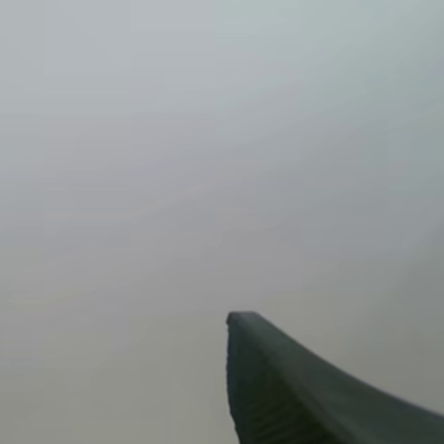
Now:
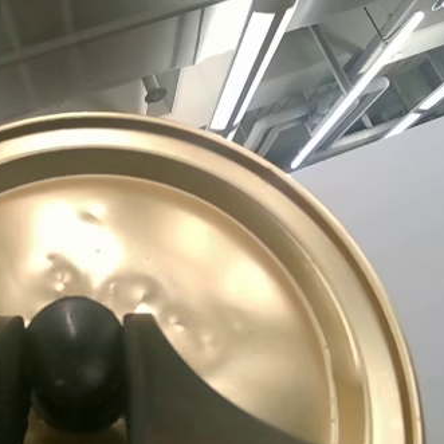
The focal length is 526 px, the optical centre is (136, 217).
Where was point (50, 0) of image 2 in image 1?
out of view
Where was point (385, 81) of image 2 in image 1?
out of view
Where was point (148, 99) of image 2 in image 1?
out of view
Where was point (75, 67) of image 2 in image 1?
out of view
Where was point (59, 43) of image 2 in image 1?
out of view
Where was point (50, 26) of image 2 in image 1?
out of view
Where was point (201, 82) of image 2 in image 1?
out of view
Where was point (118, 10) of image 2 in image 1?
out of view
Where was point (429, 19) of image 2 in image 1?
out of view
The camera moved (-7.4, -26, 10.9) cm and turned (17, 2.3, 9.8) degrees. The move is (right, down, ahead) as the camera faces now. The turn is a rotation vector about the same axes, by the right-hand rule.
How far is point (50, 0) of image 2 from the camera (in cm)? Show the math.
In image 1: out of view, so can't triangulate
Estimated depth ≈ 191.5 cm
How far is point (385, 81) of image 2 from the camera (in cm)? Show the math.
In image 1: out of view, so can't triangulate
Estimated depth ≈ 351.1 cm
